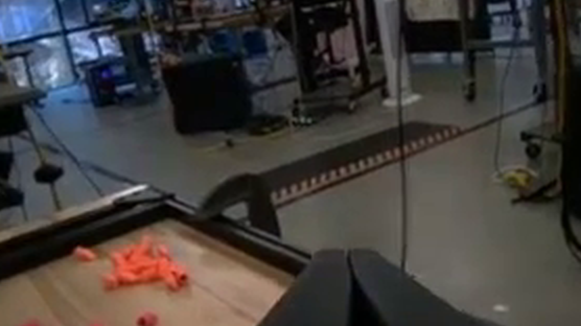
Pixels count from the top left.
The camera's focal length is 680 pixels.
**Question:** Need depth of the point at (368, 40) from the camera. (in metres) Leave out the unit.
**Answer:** 5.2

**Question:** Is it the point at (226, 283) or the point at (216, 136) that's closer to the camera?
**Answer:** point at (226, 283)

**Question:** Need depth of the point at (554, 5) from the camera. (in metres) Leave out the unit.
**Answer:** 2.3

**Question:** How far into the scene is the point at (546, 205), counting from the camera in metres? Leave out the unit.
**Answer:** 2.7

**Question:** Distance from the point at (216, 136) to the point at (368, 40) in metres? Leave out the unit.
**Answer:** 1.4

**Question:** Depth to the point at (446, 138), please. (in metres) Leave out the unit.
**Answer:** 3.8

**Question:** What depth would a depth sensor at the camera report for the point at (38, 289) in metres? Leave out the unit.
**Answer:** 0.7

